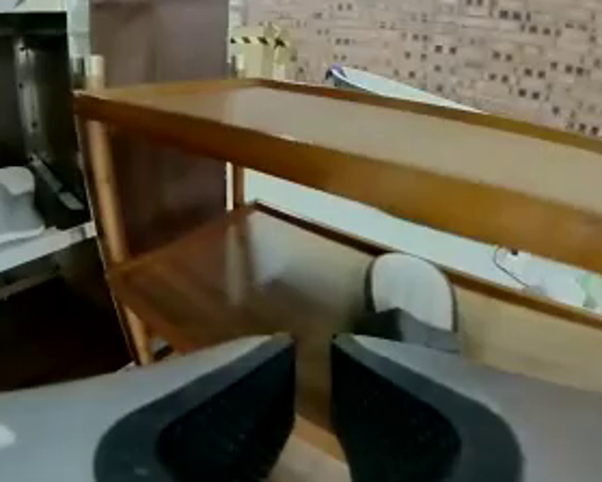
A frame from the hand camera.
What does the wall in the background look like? It has a brick-like pattern in pinkish beige with scattered darker brown blocks.
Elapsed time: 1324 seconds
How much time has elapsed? The elapsed time is 1324 seconds.
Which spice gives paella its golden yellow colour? Saffron
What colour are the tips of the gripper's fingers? Black
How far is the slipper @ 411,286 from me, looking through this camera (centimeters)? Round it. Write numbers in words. Thirty-eight centimetres.
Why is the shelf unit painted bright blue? It isn't blue; the shelf unit is a brown, wood-like colour.
